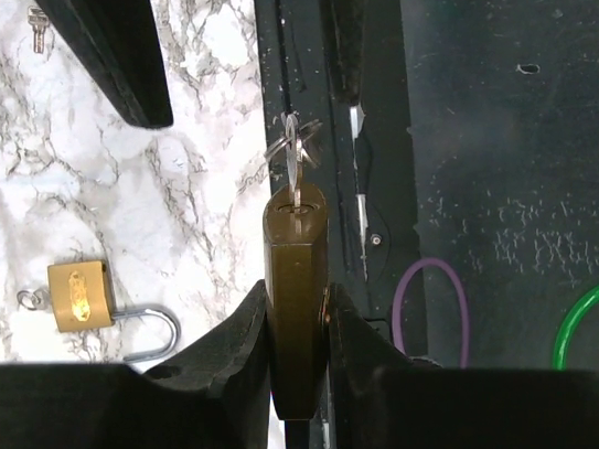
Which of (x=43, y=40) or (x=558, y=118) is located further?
(x=558, y=118)

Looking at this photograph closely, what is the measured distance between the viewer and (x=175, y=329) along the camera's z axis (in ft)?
1.454

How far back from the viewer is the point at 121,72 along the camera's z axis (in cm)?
7.8

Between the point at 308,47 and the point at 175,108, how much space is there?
0.474 feet

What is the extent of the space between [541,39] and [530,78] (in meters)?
0.043

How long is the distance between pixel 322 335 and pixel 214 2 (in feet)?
1.372

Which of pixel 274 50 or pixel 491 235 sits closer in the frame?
pixel 274 50

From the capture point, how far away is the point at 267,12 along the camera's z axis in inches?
16.98

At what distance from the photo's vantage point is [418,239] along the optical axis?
0.457m

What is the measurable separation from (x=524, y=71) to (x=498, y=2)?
0.076 metres

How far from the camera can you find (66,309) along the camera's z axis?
16.63 inches

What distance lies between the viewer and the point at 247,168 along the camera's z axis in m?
0.440

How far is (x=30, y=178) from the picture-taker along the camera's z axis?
426mm

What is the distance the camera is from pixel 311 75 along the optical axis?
0.439 m

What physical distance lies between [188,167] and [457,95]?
287 millimetres

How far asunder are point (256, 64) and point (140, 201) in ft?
0.581

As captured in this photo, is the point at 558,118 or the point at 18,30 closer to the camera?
the point at 18,30

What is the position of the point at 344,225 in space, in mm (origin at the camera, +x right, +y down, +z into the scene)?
(48, 1, 451)

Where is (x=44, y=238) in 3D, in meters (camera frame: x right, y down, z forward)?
(-0.248, 0.014, 0.431)

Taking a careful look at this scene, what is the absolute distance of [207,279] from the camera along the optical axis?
17.54 inches

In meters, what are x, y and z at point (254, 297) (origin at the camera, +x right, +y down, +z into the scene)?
(-0.012, 0.020, 0.119)
